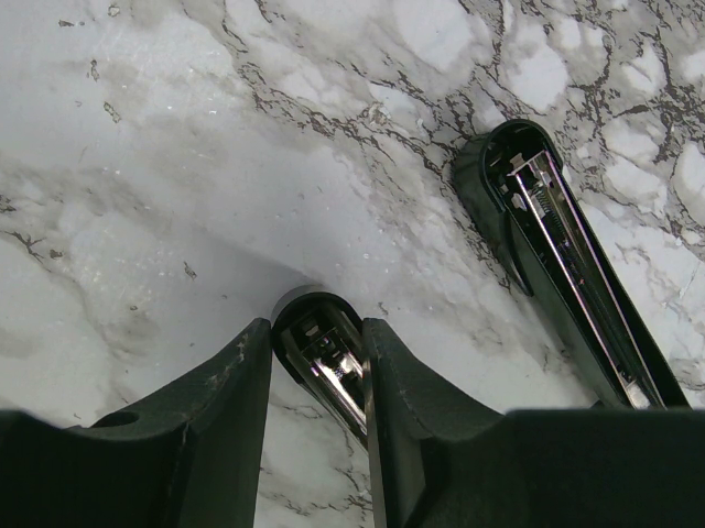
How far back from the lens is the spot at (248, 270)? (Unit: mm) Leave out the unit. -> 162
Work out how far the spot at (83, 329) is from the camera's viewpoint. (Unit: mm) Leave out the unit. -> 154
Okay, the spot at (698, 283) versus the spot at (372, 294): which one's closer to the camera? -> spot at (372, 294)
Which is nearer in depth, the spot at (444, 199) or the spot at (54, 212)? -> spot at (54, 212)
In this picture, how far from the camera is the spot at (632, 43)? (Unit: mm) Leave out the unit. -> 177
